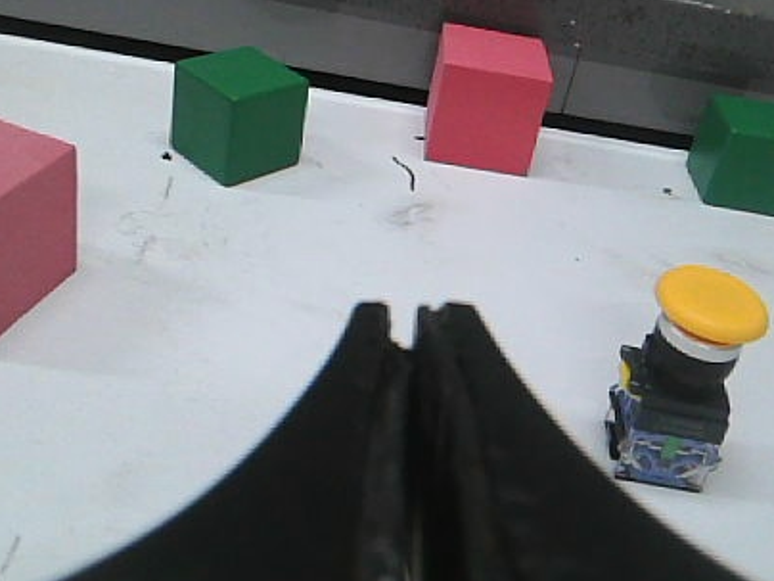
1. Can I get the width of the green cube located at (238, 102)? A rough figure will do. Answer in a sentence.
From the image, the width of the green cube located at (238, 102) is estimated at 6 cm.
2. Checking: how far is the green cube located at (238, 102) from my camera right now? A rough figure will do. Answer in a sentence.
In camera coordinates, the green cube located at (238, 102) has a depth of 44 cm.
